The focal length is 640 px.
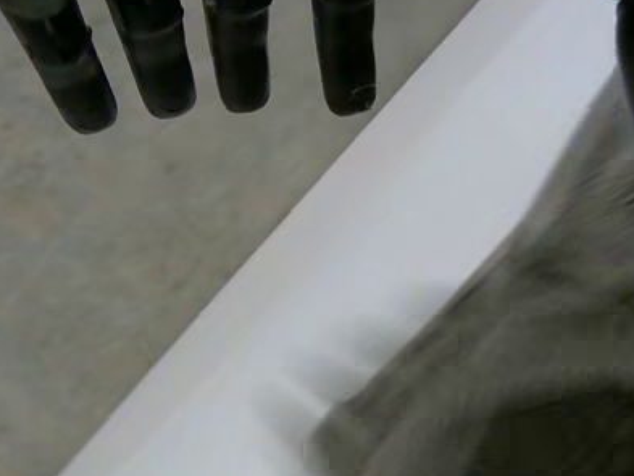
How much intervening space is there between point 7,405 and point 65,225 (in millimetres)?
148

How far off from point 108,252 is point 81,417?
0.445ft

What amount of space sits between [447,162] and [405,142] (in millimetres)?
90

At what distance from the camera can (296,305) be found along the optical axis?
1.264 ft

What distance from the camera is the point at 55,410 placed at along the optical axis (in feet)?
1.665

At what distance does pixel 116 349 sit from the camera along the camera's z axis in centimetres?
52.3

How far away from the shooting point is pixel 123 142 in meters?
0.521

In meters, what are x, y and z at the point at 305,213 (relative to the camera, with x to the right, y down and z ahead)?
(-0.009, -0.019, 0.528)

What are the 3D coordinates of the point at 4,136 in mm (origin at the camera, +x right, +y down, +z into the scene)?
(-232, -75, 492)

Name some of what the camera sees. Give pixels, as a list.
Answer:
- raised wrinkle [484, 388]

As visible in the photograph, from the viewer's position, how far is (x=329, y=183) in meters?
0.540

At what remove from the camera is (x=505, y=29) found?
0.493m

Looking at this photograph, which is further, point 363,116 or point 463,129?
point 363,116

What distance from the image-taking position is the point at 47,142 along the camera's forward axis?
1.649 feet

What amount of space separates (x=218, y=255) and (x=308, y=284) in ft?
0.563

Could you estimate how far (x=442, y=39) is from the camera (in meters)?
0.618

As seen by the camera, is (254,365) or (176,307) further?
(176,307)

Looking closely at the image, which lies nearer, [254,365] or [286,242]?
[254,365]
